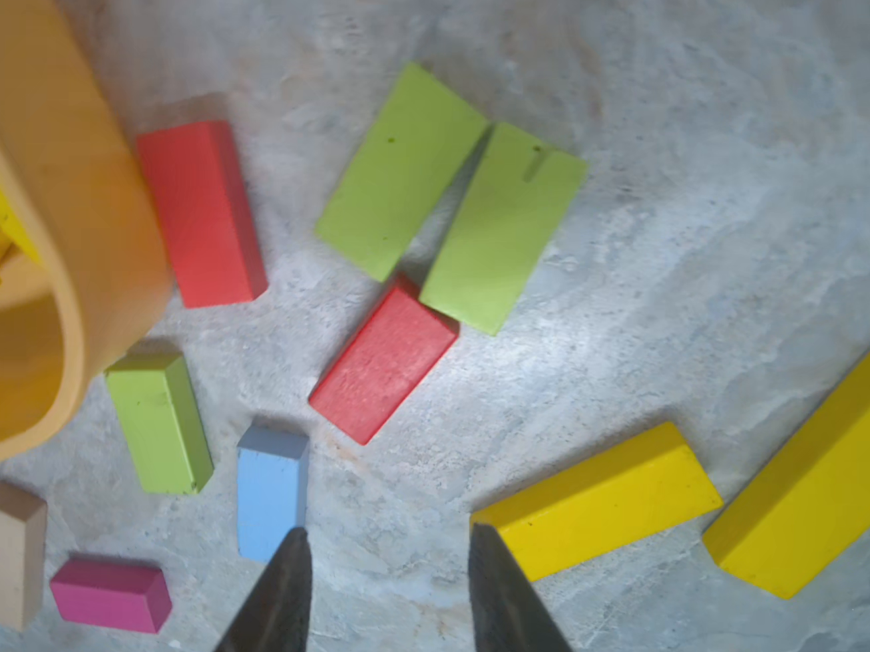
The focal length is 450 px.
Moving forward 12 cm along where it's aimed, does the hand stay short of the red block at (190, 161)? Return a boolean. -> false
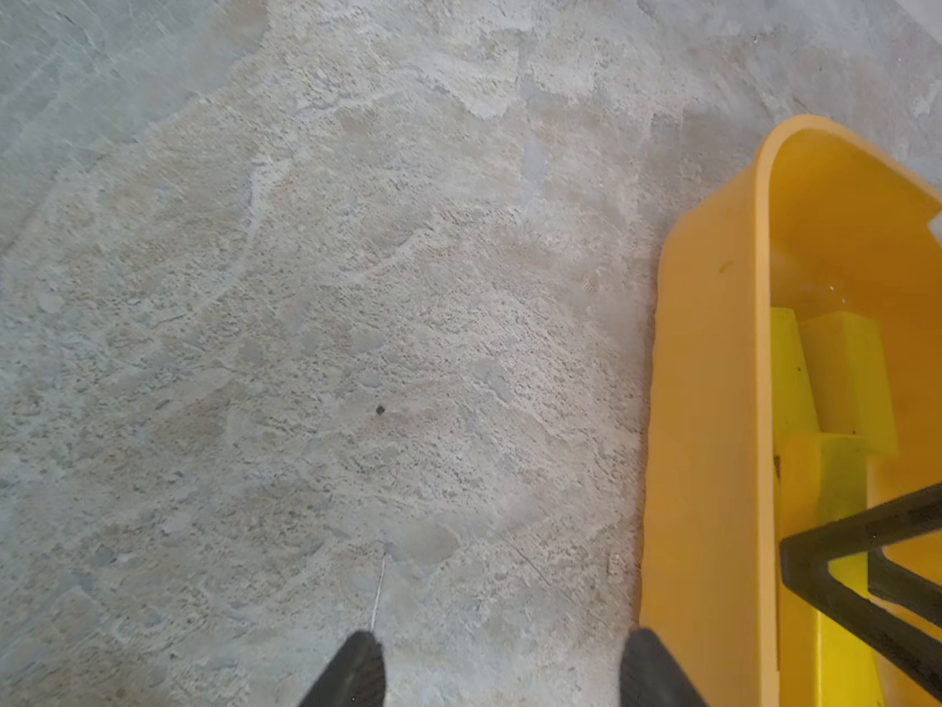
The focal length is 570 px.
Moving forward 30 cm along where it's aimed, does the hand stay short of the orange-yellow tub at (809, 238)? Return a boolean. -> false
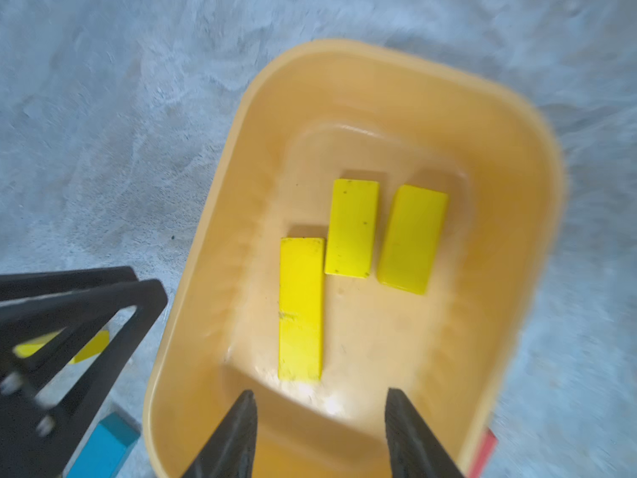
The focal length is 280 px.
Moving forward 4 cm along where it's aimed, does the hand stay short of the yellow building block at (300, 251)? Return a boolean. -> true
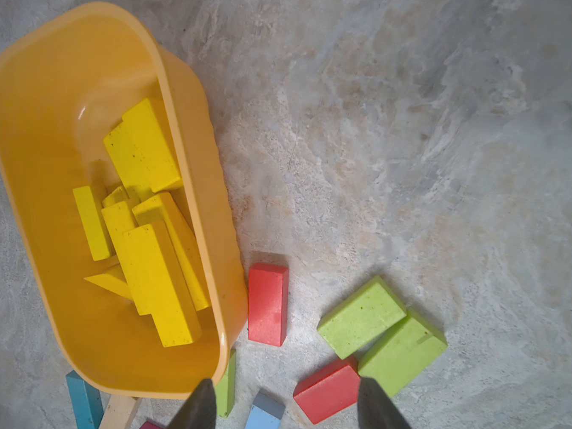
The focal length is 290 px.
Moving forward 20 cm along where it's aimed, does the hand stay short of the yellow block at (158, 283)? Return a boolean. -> false
